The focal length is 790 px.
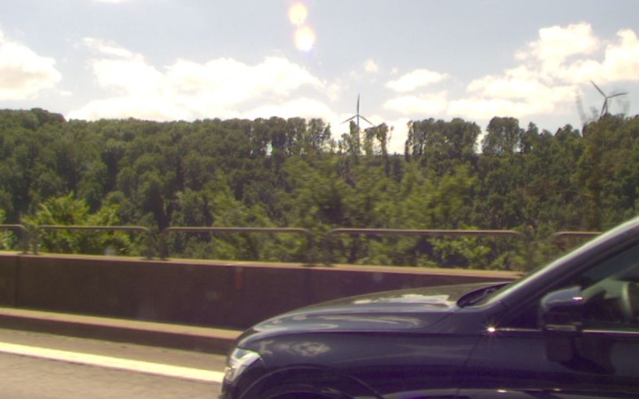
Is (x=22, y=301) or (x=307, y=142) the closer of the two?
(x=22, y=301)

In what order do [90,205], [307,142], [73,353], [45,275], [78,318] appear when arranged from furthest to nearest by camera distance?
[90,205] → [307,142] → [45,275] → [78,318] → [73,353]

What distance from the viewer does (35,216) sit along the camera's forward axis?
22.4m

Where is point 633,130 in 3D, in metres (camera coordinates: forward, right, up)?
(12.06, 4.89, 1.04)

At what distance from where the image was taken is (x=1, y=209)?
23.4m

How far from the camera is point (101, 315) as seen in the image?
10.3 m

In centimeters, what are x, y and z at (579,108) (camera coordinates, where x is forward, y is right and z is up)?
(1203, 404, 137)

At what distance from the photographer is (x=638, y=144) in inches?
479

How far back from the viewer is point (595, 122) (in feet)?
38.2

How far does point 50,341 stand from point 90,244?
12093 millimetres

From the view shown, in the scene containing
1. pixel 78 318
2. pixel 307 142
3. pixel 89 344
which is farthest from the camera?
pixel 307 142

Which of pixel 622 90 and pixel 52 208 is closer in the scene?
pixel 622 90

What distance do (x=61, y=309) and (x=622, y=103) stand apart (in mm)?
8400

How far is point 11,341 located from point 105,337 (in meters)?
1.14

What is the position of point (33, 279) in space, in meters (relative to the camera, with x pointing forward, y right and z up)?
(11.08, -3.95, -1.06)

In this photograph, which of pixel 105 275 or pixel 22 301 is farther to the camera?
pixel 22 301

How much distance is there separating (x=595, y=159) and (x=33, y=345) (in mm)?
8056

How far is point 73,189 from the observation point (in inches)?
880

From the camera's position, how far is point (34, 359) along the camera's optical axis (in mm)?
8356

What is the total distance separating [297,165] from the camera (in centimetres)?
1306

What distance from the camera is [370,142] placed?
13.6 meters

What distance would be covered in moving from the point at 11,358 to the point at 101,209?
1409 centimetres

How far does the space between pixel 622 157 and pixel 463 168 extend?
2.85 metres
